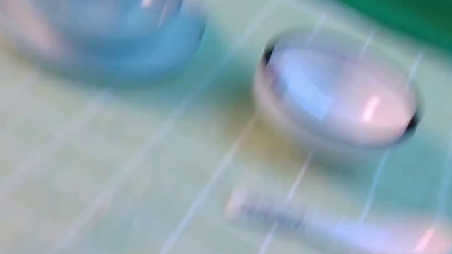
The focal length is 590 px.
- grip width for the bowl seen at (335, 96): 104 mm.
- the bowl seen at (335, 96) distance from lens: 395 mm.
